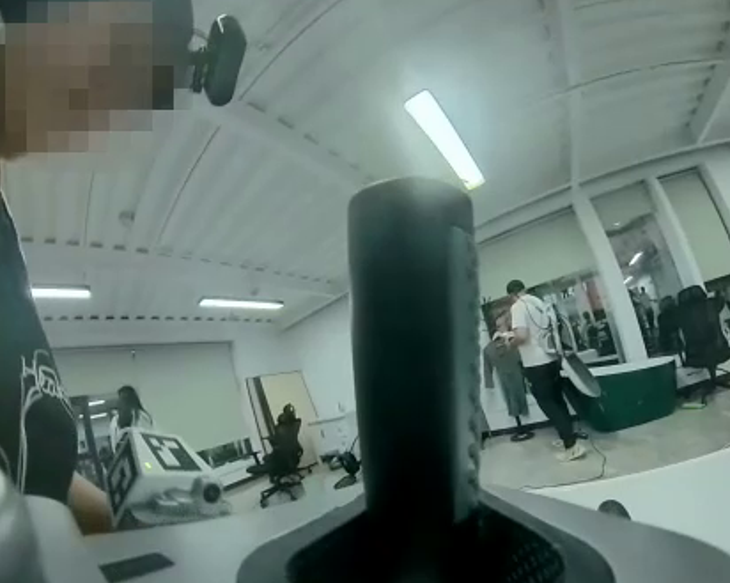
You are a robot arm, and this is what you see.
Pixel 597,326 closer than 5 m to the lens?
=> yep
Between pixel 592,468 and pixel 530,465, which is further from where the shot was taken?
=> pixel 530,465
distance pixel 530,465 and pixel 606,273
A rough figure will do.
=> approximately 2.1 m
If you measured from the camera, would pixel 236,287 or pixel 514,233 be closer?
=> pixel 514,233
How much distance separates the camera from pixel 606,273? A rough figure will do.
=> approximately 2.1 m
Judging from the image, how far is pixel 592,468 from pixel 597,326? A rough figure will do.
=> approximately 1.8 m
